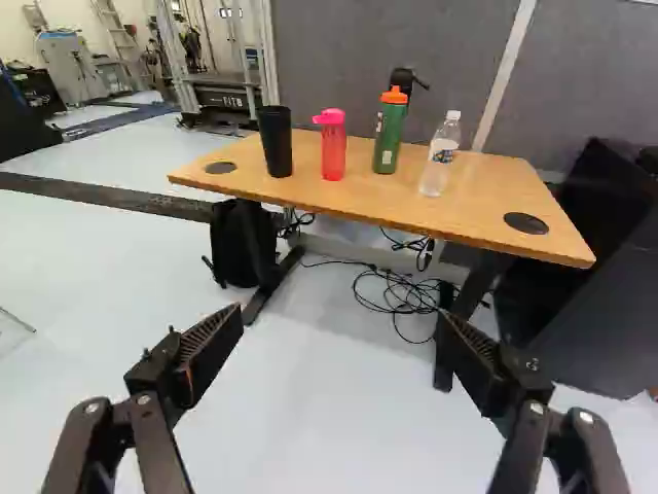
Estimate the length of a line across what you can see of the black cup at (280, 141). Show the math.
Physical size ≈ 7.3 cm
Edge pixels: (262, 142), (291, 141)
Size in the image = √((291 - 262)² + (142 - 141)²) = 29 px
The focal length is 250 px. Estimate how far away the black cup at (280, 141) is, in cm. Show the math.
Depth = focal length × physical size / size in the image = 250 × 7.3 / 29 = 62.9 cm
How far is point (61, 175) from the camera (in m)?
2.30
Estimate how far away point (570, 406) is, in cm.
87.7
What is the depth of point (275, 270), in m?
1.29
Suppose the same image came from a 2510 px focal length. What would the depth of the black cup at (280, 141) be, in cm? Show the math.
Depth = focal length × physical size / size in the image = 2510 × 7.3 / 29 = 631.8 cm
